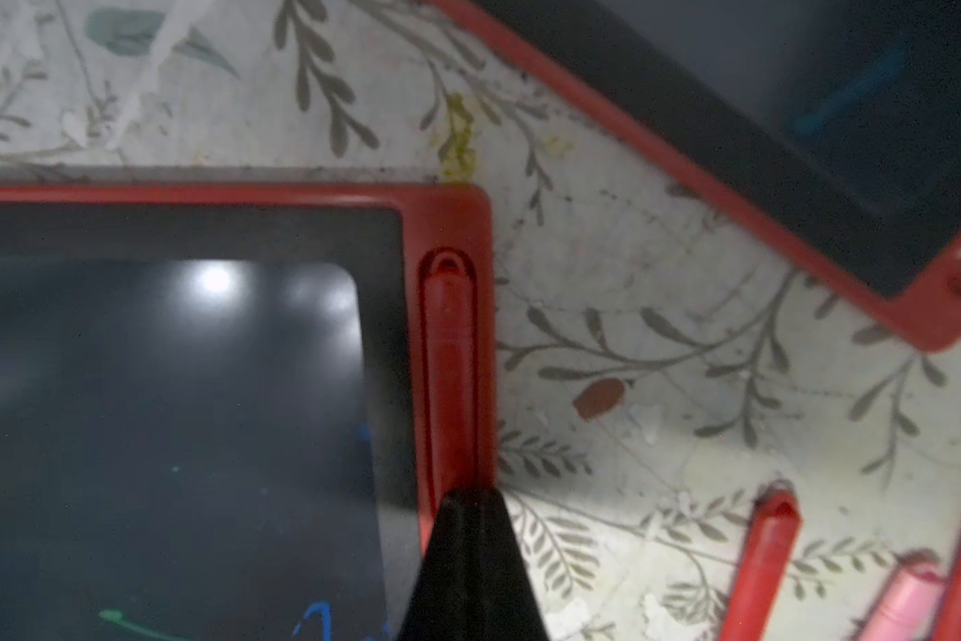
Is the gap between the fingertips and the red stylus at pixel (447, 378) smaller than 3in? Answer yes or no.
yes
